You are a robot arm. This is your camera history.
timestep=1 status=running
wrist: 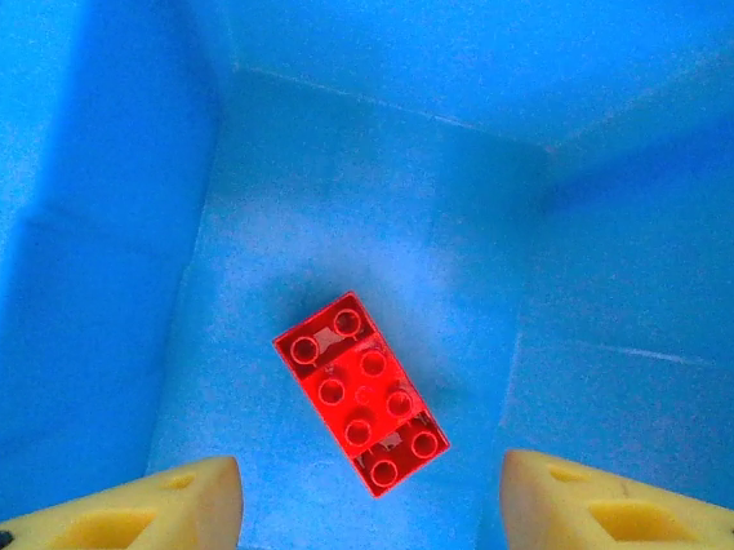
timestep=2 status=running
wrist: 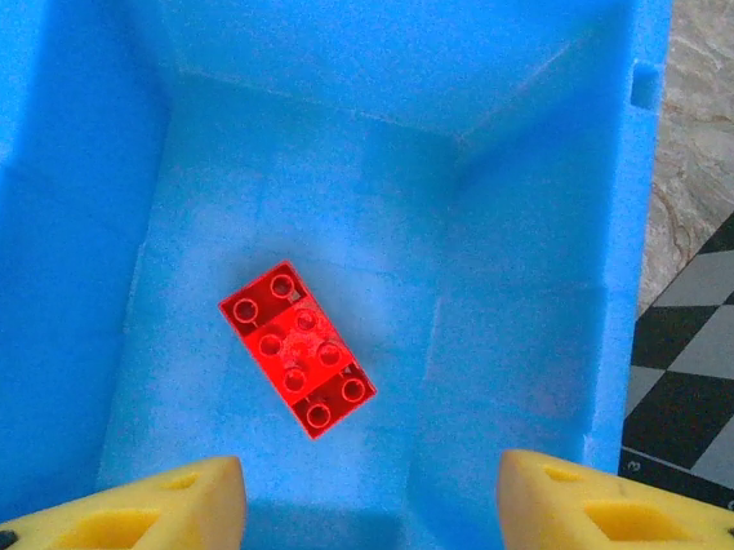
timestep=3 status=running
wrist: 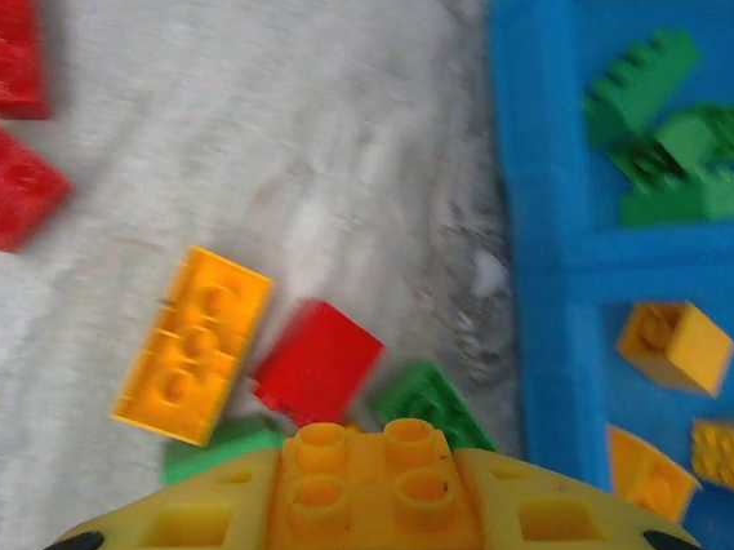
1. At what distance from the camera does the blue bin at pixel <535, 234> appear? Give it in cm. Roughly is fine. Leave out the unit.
21
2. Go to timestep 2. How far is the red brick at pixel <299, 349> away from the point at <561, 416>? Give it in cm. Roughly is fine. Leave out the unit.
10
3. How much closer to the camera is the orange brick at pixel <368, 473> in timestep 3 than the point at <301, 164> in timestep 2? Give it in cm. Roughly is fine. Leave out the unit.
14
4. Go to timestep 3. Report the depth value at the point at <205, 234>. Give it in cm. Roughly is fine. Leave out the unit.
20
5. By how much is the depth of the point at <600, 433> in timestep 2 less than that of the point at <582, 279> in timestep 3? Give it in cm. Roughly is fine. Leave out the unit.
7
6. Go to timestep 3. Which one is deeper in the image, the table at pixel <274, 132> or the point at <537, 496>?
table at pixel <274, 132>
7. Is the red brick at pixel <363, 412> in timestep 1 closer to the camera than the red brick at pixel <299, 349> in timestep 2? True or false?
True
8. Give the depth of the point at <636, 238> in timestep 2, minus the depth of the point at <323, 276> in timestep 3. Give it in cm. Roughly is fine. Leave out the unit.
-9
